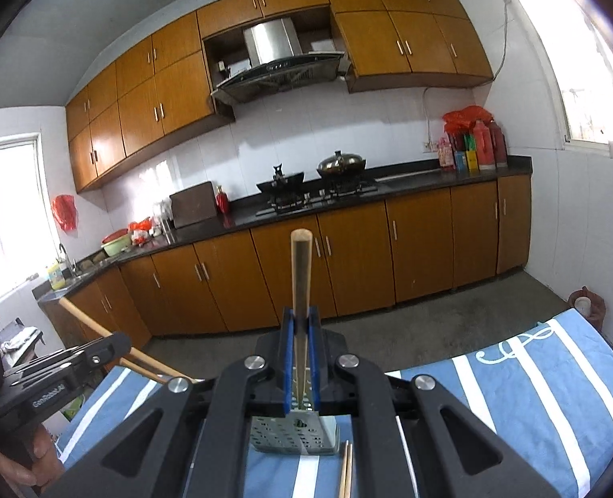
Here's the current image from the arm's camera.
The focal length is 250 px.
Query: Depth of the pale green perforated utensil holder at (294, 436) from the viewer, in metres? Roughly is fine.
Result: 0.24 m.
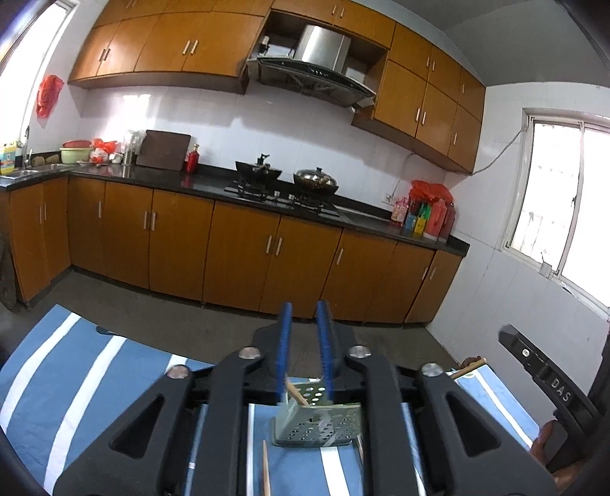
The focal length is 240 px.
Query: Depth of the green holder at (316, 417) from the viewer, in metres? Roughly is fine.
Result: 0.22 m.
